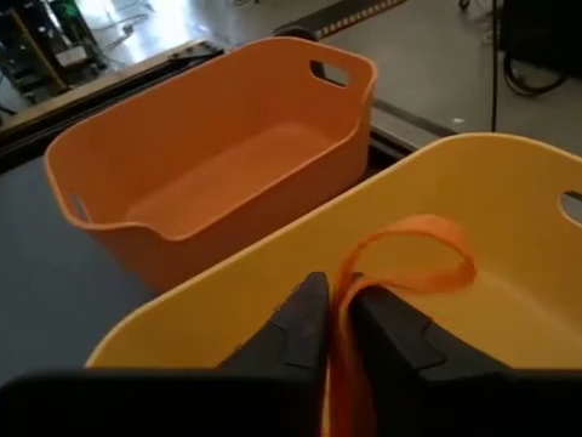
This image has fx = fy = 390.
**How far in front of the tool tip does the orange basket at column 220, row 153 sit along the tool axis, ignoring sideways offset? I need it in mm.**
about 246 millimetres

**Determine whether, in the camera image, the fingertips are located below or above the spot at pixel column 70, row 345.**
above

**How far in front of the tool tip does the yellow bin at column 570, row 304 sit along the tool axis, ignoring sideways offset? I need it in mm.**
about 59 millimetres

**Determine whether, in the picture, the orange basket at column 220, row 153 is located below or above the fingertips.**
above

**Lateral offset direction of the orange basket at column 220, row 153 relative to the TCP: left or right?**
left

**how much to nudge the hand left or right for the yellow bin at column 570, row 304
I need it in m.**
0.113 metres right

